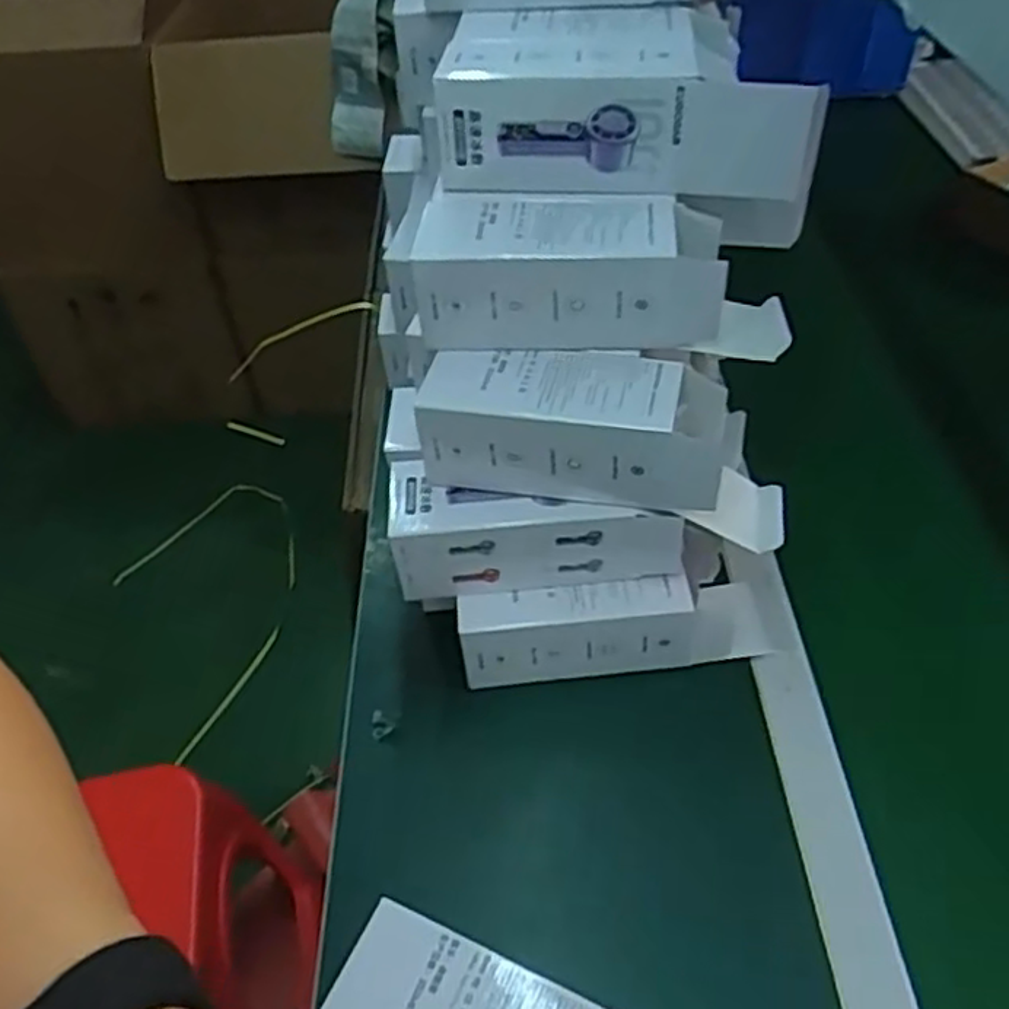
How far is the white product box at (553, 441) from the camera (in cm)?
58.0
